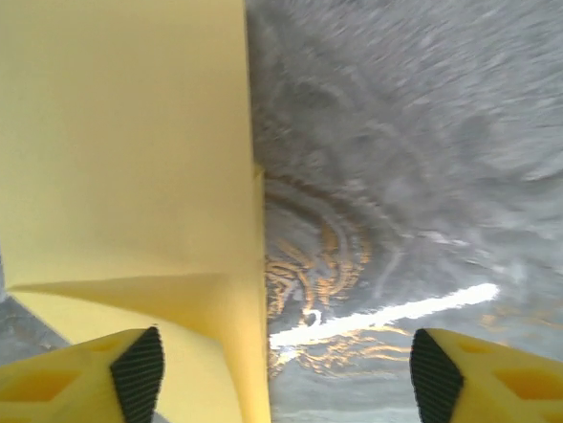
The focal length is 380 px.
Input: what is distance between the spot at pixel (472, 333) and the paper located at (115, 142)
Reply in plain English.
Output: About 0.140 metres, straight-line.
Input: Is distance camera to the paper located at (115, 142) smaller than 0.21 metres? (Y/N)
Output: Y
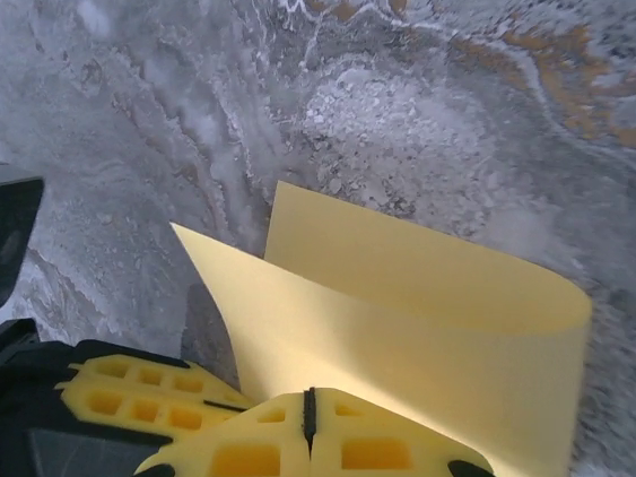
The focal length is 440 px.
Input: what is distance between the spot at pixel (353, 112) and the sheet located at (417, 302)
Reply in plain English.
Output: About 0.051 metres, straight-line.
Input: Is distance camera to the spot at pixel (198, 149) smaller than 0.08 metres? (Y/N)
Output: N
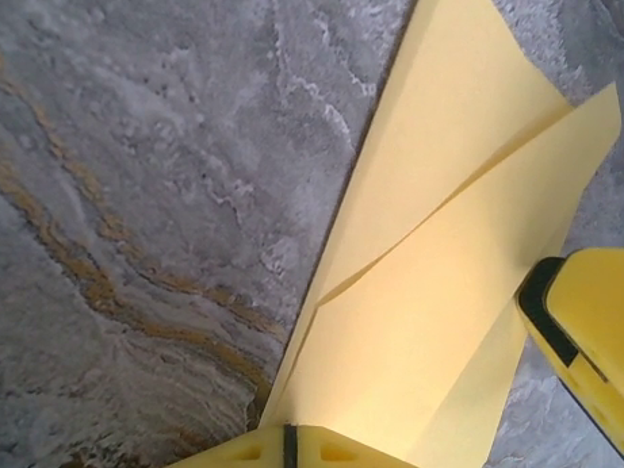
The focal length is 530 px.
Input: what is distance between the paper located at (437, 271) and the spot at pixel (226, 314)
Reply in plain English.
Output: About 0.052 metres, straight-line.
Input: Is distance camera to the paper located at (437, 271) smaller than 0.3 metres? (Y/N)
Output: Y
